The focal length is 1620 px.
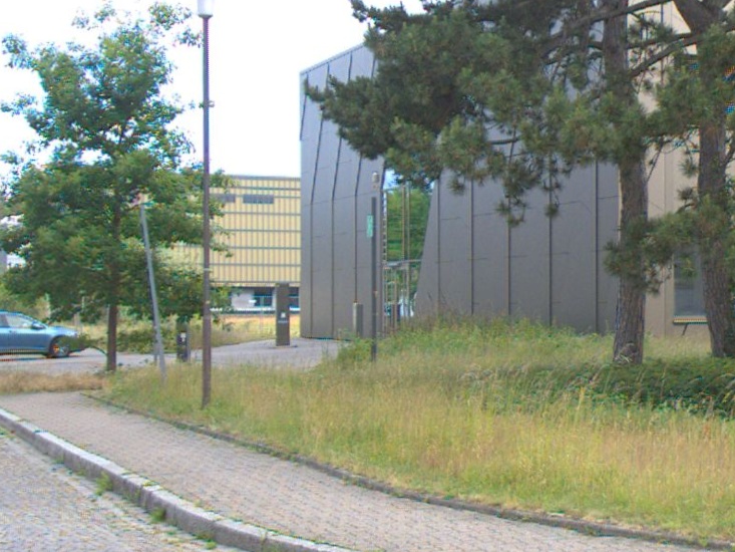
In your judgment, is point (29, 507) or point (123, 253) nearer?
point (29, 507)

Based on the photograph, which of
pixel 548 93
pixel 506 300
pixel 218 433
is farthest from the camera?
pixel 506 300

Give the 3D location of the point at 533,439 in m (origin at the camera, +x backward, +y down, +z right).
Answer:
(-13.05, 1.25, 1.34)

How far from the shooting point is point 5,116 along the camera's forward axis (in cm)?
3300

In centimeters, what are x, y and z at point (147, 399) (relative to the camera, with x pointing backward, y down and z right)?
(-2413, 171, -314)

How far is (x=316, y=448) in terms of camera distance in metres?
15.7

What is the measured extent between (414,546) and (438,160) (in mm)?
11347

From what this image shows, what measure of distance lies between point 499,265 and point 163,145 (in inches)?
564

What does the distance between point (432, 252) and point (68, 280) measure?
20788 mm

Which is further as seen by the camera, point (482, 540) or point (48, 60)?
point (48, 60)

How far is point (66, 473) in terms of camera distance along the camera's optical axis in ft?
57.8

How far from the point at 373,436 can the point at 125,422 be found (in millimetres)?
7195

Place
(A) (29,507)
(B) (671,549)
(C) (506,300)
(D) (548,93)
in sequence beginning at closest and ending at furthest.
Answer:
(B) (671,549) → (A) (29,507) → (D) (548,93) → (C) (506,300)

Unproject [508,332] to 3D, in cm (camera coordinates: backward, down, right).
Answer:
(-3743, 125, 325)

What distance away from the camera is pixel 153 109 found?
105 ft

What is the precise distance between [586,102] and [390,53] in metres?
3.06

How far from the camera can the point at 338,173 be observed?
197ft

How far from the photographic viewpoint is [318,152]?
62157 millimetres

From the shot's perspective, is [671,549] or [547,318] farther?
[547,318]

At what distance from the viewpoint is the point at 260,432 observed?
17993 mm

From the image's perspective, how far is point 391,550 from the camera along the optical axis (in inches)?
419

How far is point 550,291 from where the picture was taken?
42.1 metres

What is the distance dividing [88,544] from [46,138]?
19.9m
